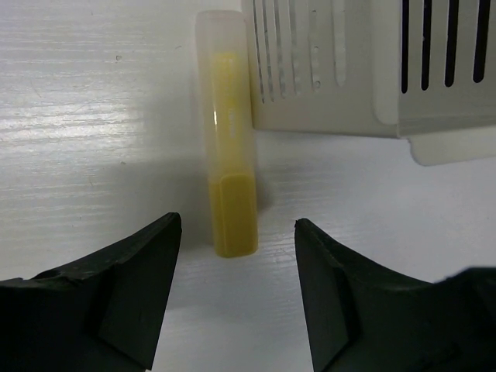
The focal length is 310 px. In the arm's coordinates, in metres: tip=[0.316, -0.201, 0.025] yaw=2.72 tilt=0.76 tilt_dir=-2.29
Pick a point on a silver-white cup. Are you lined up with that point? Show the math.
Silver-white cup: at (342, 69)
Spot straight below the gripper: (234, 221)
Error right in the image ≈ 0.008 m
Error up in the image ≈ 0.056 m
Image right, in the arm's axes = (cos(yaw), sin(yaw)) = (cos(2.72), sin(2.72)) = (-0.912, 0.409)
Image up, in the arm's axes = (-sin(yaw), cos(yaw)) = (-0.409, -0.912)
Move = error right × image right + error up × image up = 0.008 × (-0.912, 0.409) + 0.056 × (-0.409, -0.912) = (-0.030, -0.048) m
Goal = tip + move = (0.316, -0.201) + (-0.030, -0.048) = (0.286, -0.249) m
Length of the move = √((-0.030)² + (-0.048)²) = 0.057 m
Lined up (within 0.02 m)? 0.057 ≥ 0.02, so no
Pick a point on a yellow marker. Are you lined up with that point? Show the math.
Yellow marker: at (229, 155)
Spot straight below the gripper: (234, 221)
Error right in the image ≈ 0.000 m
Error up in the image ≈ 0.033 m
Image right, in the arm's axes = (cos(yaw), sin(yaw)) = (cos(2.72), sin(2.72)) = (-0.912, 0.409)
Image up, in the arm's axes = (-sin(yaw), cos(yaw)) = (-0.409, -0.912)
Move = error right × image right + error up × image up = 0.000 × (-0.912, 0.409) + 0.033 × (-0.409, -0.912) = (-0.013, -0.030) m
Goal = tip + move = (0.316, -0.201) + (-0.013, -0.030) = (0.303, -0.231) m
Length of the move = √((-0.013)² + (-0.030)²) = 0.033 m
Lined up (within 0.02 m)? 0.033 ≥ 0.02, so no
